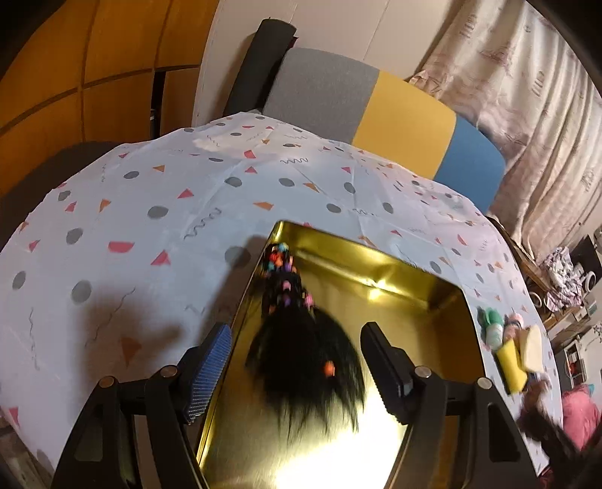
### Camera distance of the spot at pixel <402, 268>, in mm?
roughly 273 mm

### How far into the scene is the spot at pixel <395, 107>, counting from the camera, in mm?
roughly 693 mm

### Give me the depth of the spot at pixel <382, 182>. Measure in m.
roughly 0.531 m

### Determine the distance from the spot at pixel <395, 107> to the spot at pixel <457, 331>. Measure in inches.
roughly 33.4 in

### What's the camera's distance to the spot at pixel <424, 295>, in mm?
roughly 295 mm

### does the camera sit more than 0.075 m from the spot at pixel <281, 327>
yep

